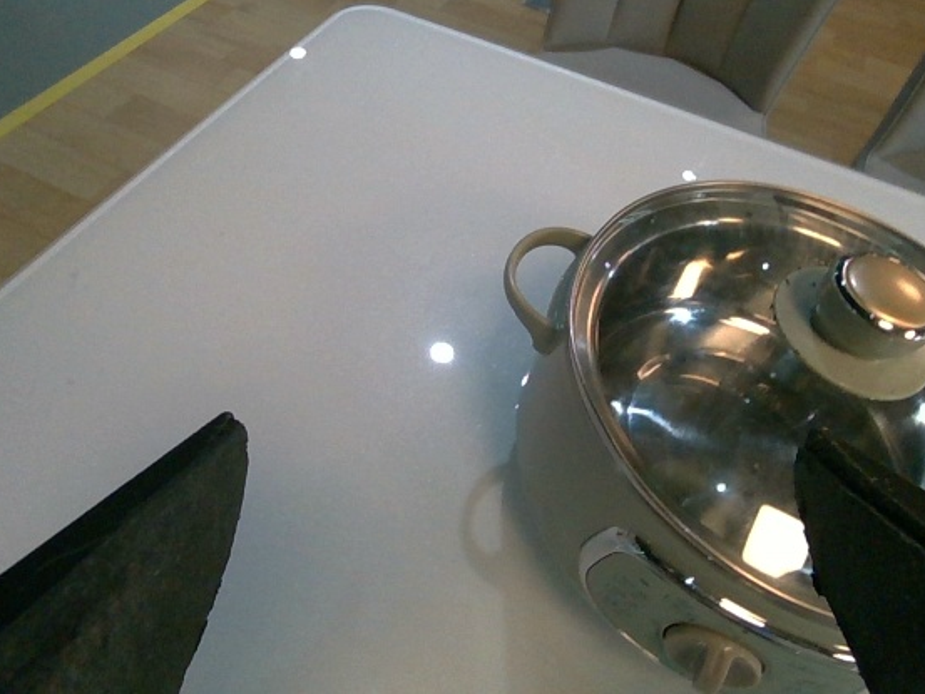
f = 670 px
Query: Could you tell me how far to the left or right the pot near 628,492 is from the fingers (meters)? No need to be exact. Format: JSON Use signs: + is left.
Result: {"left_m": -0.06}
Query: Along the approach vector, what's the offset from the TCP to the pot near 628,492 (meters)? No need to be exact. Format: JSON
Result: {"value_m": 0.11}
